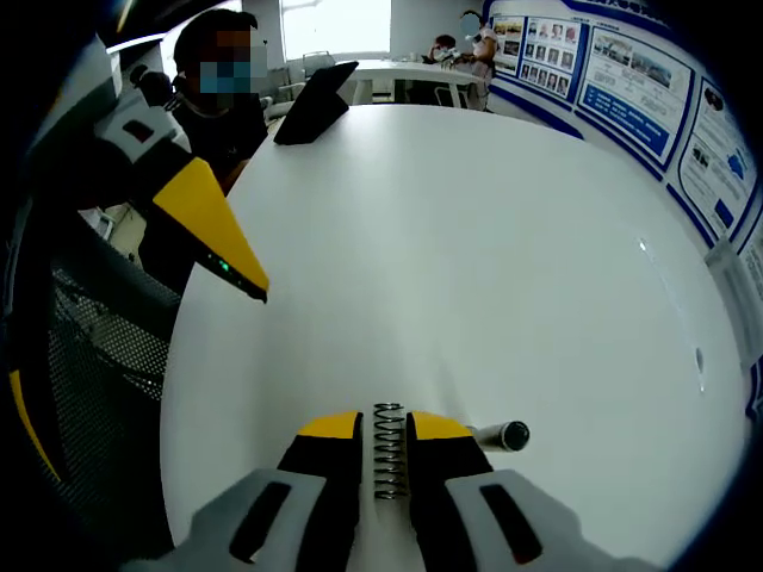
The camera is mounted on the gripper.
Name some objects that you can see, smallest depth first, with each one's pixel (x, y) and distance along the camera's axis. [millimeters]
1. silver metal cylinder: [510, 436]; 69 mm
2. white table: [475, 268]; 186 mm
3. black mesh chair: [444, 97]; 1571 mm

